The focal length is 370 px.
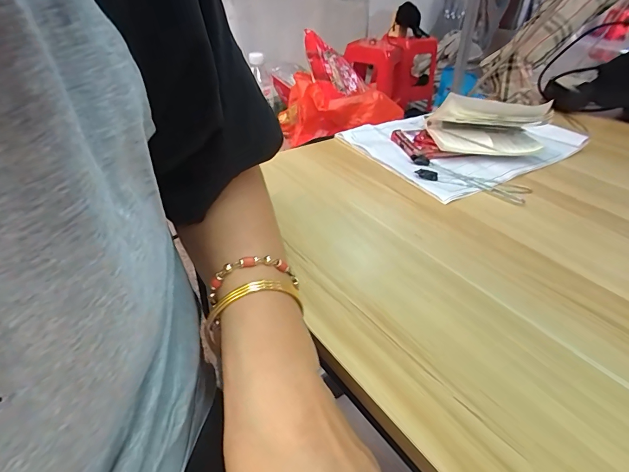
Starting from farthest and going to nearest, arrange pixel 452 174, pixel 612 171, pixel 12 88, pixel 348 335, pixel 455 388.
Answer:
pixel 612 171 > pixel 452 174 > pixel 348 335 > pixel 455 388 > pixel 12 88

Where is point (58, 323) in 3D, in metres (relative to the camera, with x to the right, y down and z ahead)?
(-0.082, 0.028, 0.118)

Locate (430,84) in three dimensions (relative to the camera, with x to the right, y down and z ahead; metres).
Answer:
(0.788, -1.031, 2.500)

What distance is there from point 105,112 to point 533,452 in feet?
0.852

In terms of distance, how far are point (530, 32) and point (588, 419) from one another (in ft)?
1.875

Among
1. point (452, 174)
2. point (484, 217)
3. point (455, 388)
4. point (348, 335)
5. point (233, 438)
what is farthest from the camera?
point (452, 174)

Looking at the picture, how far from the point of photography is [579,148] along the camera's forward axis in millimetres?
530

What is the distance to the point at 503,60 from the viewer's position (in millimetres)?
641

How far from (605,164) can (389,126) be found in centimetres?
30.7

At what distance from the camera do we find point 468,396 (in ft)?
0.734

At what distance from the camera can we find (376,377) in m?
0.232

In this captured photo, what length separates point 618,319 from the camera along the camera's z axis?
0.282m

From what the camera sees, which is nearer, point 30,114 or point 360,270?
point 30,114

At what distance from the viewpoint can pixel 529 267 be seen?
0.324 m

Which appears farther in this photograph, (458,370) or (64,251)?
(458,370)

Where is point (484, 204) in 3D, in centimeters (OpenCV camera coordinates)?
(18.7, -3.5, 40.5)

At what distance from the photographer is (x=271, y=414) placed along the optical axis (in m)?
0.170

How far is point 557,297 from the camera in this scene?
298 mm

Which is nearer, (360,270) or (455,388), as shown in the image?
(455,388)

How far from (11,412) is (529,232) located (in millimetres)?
405

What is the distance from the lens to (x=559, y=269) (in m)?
0.324

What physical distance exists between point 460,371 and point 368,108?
530mm

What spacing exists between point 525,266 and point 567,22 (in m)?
0.461
